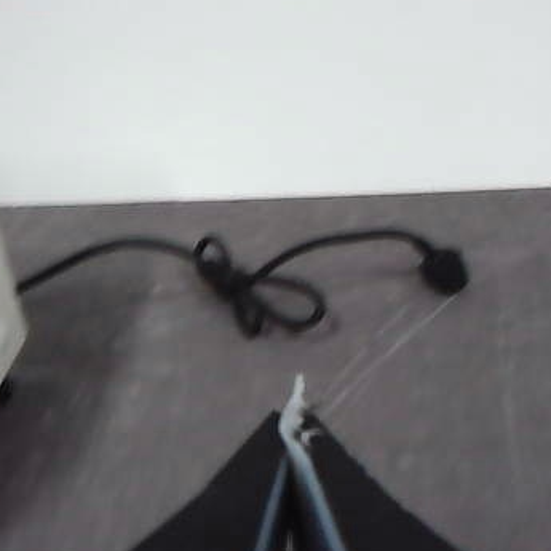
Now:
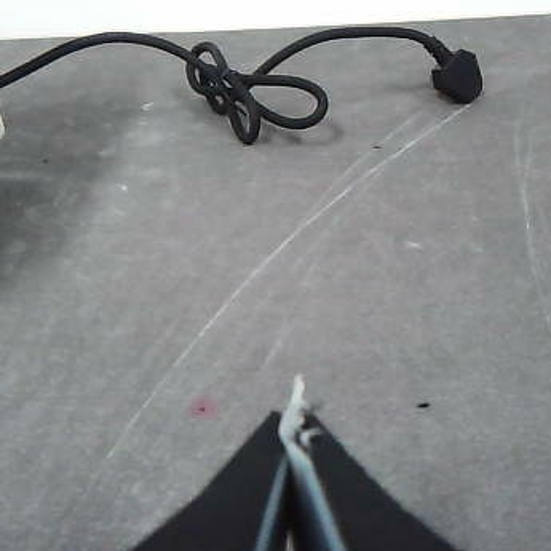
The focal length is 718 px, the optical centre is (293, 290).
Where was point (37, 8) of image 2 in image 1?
[56, 180]
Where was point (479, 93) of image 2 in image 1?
[465, 284]
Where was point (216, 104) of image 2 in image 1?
[222, 292]
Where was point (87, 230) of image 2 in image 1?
[101, 439]
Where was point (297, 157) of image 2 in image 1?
[298, 352]
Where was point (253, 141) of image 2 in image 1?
[256, 333]
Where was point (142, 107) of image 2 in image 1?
[153, 290]
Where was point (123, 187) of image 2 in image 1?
[134, 388]
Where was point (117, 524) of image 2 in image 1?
out of view
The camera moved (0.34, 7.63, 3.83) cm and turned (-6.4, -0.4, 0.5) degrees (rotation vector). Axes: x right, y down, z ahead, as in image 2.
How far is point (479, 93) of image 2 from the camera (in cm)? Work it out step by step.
In image 1: (465, 284)
Lens distortion: small
Without the rotation = (465, 284) rotated by (6.4, 0.4, -0.5) degrees = (471, 202)
Disparity in y = 202 - 93 = 109 px
Pixels from centre = 202 - 290 = -88 px
Depth = (focal length * move down - pixels from centre * move ahead) / disparity = (718 * 7.63 - (-88) * 3.83) / 109 = (5478.34 - (-337.04)) / 109 = 5815.38 / 109 = 53.4 cm
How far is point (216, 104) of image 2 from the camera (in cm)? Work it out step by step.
In image 1: (222, 292)
Lens distortion: small
Without the rotation = (222, 292) rotated by (6.4, 0.4, -0.5) degrees = (226, 212)
Disparity in y = 212 - 104 = 108 px
Pixels from centre = 212 - 290 = -78 px
Depth = (focal length * move down - pixels from centre * move ahead) / disparity = (718 * 7.63 - (-78) * 3.83) / 108 = (5478.34 - (-298.74)) / 108 = 5777.08 / 108 = 53.5 cm
